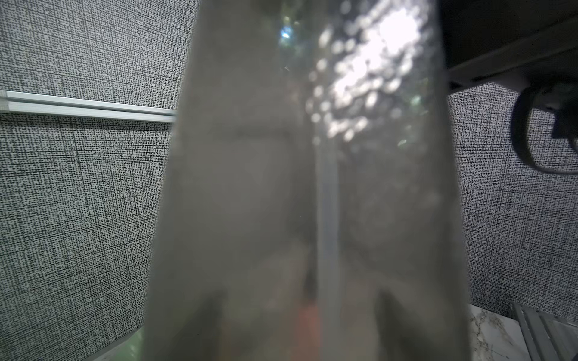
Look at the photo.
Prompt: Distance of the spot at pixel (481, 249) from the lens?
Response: 53.5 cm

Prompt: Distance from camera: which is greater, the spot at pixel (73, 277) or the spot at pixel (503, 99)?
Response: The spot at pixel (503, 99)

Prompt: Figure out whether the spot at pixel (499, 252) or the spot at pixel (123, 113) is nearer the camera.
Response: The spot at pixel (123, 113)

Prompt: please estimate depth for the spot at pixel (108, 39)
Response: 39.1 cm

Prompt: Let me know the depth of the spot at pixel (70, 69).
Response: 35.8 cm

